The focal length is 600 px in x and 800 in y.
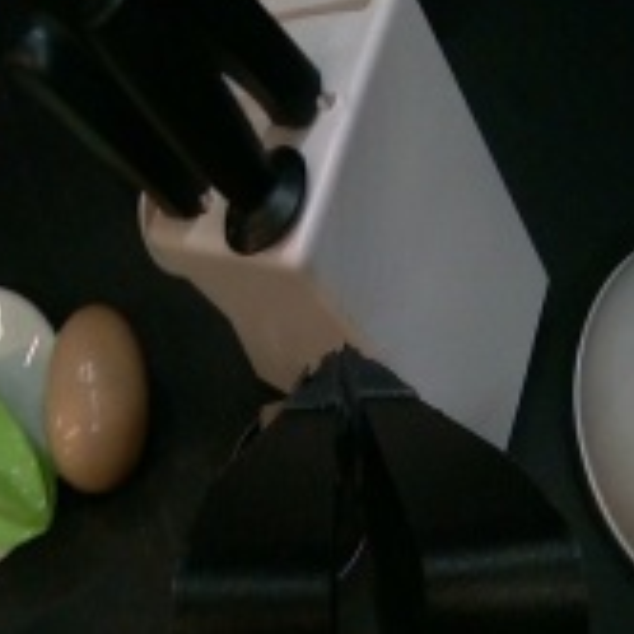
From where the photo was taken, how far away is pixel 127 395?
230mm

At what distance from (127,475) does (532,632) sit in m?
0.206

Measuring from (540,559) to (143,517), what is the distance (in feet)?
0.658

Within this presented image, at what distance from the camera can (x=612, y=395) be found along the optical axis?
21.8 centimetres

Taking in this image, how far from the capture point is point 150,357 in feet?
0.858

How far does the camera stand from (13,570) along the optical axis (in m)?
0.243

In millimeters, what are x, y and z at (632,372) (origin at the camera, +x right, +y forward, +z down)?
(113, 215, 15)

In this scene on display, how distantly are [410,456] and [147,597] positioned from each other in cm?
17.6

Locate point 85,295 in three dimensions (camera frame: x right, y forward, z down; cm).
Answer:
(-10.5, 27.2, -0.7)

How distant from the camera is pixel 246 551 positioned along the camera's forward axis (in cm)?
7.5

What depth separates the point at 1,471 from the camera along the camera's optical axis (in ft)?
0.708

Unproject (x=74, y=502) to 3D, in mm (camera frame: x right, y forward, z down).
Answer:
(-100, 248, 58)

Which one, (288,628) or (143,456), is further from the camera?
(143,456)

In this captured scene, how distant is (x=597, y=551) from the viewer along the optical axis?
22.7cm

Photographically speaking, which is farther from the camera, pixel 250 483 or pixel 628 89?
pixel 628 89

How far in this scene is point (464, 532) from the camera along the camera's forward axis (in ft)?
0.254

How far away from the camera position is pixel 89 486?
22.7 cm

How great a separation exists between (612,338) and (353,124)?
135 millimetres

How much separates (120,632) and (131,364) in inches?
3.09

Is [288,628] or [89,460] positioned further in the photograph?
[89,460]

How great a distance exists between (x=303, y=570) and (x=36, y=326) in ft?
0.735
